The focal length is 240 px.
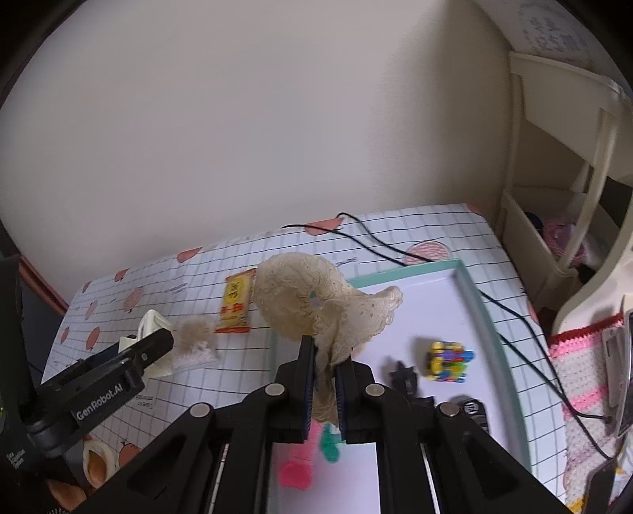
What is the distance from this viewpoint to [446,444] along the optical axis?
4.9 centimetres

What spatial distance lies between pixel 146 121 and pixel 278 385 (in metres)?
0.489

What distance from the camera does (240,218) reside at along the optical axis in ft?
1.538

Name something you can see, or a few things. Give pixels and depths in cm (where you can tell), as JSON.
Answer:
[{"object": "colourful block toy", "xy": [449, 362], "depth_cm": 18.5}, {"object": "cream lace scrunchie", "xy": [313, 301]}, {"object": "dark toy car", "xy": [473, 409], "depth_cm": 16.0}, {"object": "pink hair roller", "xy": [297, 471], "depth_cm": 15.5}, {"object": "tray", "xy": [475, 293], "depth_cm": 22.6}, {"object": "black cable", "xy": [370, 248]}]

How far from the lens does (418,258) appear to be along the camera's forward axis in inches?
12.27

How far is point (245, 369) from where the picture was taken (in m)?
0.268

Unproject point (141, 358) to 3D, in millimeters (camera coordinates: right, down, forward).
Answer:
(-119, 54, 124)

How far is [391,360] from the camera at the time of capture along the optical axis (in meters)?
0.232

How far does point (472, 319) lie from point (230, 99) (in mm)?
453

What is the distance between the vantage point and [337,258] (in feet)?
1.143

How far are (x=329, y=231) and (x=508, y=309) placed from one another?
29.0 cm

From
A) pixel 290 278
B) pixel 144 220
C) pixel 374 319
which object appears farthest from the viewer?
pixel 144 220

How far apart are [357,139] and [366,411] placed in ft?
1.249

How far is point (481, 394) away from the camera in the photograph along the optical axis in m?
0.179

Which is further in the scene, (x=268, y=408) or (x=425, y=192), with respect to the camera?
(x=425, y=192)

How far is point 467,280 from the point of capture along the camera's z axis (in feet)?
0.790

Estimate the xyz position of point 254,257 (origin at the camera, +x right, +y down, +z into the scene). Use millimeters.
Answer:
(-110, -34, 398)

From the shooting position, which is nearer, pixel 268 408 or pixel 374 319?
pixel 268 408
